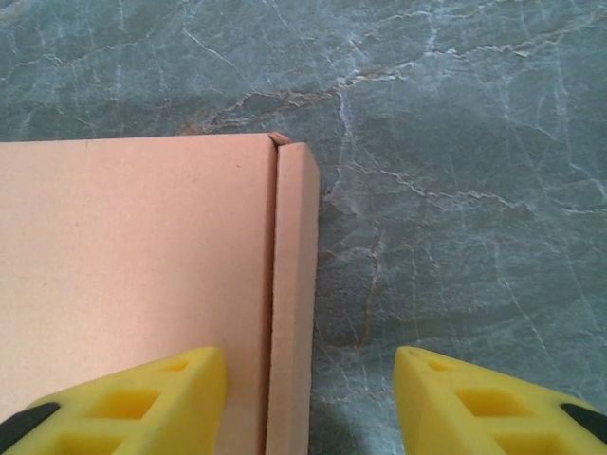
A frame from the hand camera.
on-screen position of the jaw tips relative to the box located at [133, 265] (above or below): Below
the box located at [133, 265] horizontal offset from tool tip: Left 5 centimeters
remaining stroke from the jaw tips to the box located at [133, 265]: 2 centimeters
